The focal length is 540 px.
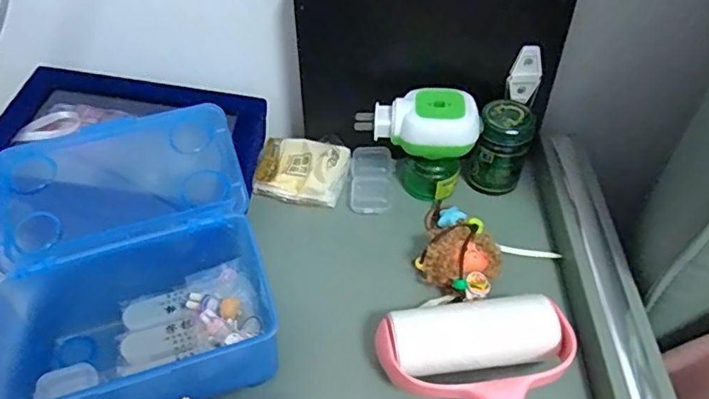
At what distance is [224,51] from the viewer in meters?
0.467

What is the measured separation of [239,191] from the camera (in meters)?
0.374

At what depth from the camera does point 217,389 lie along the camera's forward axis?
0.324m

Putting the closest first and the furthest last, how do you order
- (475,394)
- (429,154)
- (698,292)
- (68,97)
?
(475,394) < (698,292) < (429,154) < (68,97)

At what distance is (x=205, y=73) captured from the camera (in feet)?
1.561

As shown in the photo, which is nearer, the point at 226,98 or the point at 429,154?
the point at 429,154

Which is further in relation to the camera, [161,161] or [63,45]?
[63,45]

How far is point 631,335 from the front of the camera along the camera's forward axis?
0.353 m

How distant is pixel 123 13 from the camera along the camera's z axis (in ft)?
1.475

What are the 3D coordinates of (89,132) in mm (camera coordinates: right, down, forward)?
(-197, -50, 394)

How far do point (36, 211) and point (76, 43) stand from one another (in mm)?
180

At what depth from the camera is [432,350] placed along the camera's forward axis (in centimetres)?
33.0

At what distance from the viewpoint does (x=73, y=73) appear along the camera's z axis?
46.3 cm

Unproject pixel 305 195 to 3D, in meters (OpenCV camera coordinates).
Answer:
(-0.042, -0.003, 0.450)

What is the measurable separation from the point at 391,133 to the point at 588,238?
16.3 cm

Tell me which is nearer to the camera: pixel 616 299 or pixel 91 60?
pixel 616 299

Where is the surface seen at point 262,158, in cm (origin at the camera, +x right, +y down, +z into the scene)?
(-8.1, -3.6, 47.5)

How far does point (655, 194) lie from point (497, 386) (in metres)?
0.212

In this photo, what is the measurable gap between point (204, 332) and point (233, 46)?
253 millimetres

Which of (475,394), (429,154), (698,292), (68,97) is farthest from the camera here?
(68,97)

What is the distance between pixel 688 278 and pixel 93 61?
486 millimetres

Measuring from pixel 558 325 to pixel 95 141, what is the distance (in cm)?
34.4

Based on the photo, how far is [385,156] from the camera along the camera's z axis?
47.5 cm
